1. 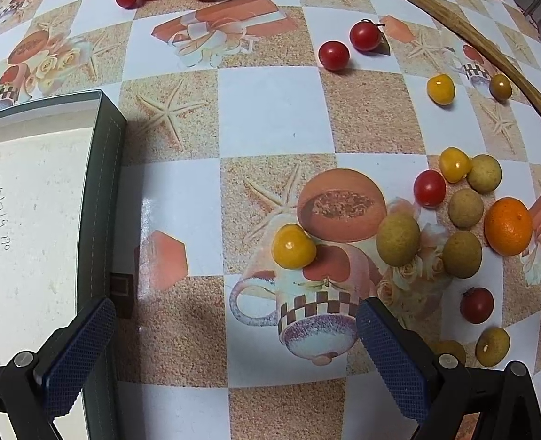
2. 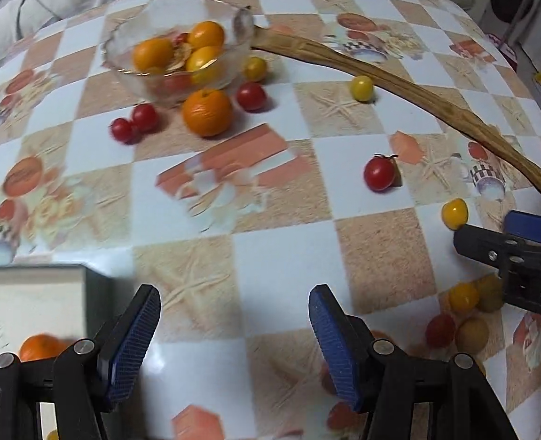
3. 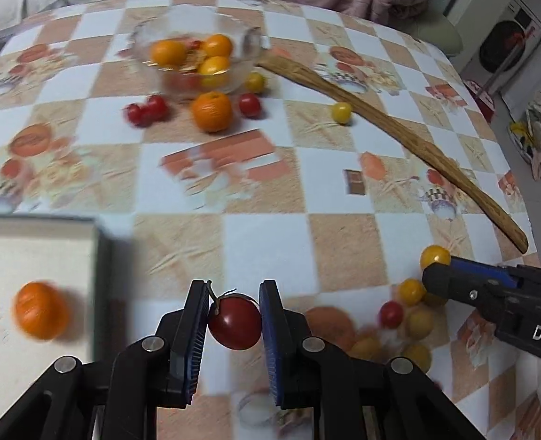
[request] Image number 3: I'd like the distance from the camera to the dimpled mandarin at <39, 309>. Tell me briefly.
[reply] About 12.2 centimeters.
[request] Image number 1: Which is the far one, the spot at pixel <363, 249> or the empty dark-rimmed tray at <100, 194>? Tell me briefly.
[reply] The spot at pixel <363, 249> is further.
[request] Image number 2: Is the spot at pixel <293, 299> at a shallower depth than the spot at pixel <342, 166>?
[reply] Yes.
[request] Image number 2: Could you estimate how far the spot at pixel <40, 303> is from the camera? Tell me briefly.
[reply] That's 14.8 centimeters.
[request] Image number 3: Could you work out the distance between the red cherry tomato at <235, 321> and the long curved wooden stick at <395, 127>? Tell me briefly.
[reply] approx 27.7 centimeters
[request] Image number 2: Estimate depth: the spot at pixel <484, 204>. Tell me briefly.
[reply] 20.0 centimeters from the camera.
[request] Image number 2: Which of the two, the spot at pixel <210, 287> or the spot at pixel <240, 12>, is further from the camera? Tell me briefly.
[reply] The spot at pixel <240, 12>, it's more distant.
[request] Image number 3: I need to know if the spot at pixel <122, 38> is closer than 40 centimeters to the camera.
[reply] Yes.
